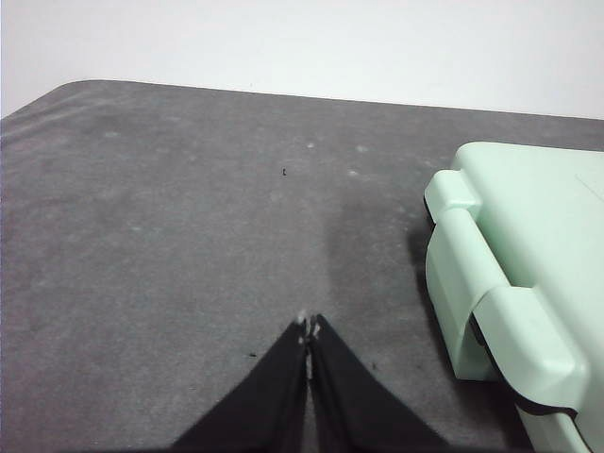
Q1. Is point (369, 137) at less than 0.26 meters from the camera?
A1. No.

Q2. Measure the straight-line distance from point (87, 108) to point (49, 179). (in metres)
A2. 0.202 meters.

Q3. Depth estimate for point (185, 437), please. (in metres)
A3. 0.069 meters.

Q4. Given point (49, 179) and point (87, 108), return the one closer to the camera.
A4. Point (49, 179).

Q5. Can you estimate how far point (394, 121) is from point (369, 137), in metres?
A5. 0.085 meters.

